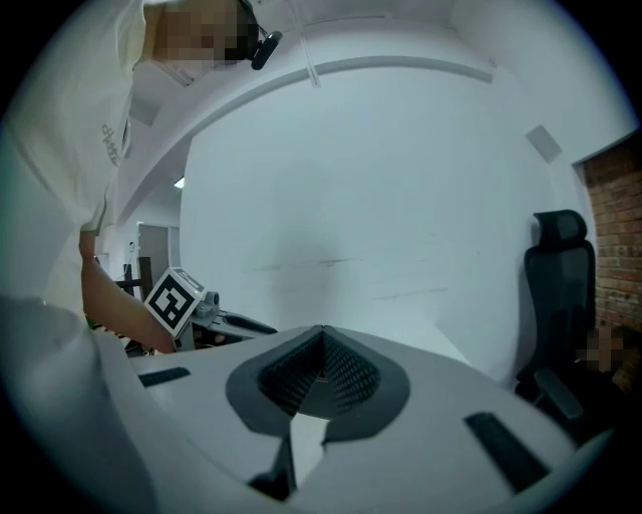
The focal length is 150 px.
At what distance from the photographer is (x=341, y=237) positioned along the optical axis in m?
0.55

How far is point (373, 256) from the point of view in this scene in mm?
518

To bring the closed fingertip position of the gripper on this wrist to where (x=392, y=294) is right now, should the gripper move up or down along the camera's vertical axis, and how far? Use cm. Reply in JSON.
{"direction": "down", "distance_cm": 8.4}

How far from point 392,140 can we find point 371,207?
311 millimetres

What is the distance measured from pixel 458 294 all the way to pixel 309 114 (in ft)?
3.29

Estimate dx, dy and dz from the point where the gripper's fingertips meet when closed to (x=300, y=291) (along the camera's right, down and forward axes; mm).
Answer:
(-77, 88, 478)

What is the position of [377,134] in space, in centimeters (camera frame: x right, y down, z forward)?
(22.9, -50.0, 50.4)

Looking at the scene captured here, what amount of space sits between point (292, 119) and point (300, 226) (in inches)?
21.91

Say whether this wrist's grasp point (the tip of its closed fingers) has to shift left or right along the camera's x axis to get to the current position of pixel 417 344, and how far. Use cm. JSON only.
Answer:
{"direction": "right", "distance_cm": 30.6}

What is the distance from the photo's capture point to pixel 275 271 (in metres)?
0.61

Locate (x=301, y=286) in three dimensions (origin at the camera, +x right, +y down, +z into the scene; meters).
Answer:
(-0.080, 0.120, 0.583)

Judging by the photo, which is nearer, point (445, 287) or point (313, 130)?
point (445, 287)

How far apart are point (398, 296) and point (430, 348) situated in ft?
0.66

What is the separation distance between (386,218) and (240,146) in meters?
0.84

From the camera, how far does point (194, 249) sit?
0.75 m

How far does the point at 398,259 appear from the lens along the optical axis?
497mm

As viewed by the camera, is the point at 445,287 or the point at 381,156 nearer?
the point at 445,287

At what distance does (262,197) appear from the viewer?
62.5 cm

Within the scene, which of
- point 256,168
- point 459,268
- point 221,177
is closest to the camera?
point 459,268

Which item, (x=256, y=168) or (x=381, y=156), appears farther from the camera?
(x=256, y=168)

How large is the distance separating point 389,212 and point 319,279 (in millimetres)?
355

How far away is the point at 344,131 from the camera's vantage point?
536 mm

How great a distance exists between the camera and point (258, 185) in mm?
631

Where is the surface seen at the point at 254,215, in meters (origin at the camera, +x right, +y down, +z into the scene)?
(-0.302, -0.181, 0.635)

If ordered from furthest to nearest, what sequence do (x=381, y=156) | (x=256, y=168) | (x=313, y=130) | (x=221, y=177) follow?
(x=221, y=177)
(x=256, y=168)
(x=313, y=130)
(x=381, y=156)

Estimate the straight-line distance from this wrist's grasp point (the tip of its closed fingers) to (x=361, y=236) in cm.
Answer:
46.3

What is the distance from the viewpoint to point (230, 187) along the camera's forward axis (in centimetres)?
67.5
